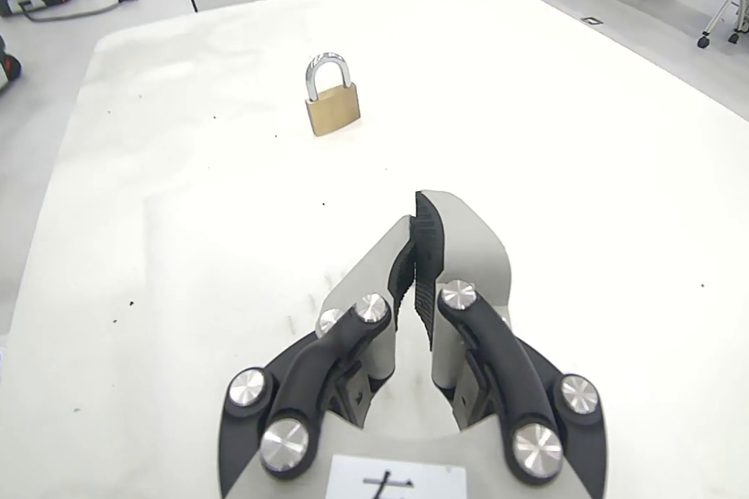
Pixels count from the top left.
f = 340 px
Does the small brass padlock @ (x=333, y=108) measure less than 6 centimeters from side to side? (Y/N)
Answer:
Y
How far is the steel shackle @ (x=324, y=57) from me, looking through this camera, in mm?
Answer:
255 millimeters from the camera.
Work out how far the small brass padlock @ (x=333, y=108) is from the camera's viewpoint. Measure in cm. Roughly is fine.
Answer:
The small brass padlock @ (x=333, y=108) sits about 28 centimeters away.
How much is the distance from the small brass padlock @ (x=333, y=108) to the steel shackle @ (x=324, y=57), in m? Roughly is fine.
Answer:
About 0.04 meters, straight-line.
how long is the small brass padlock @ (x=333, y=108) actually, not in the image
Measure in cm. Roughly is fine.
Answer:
6 centimeters end to end.
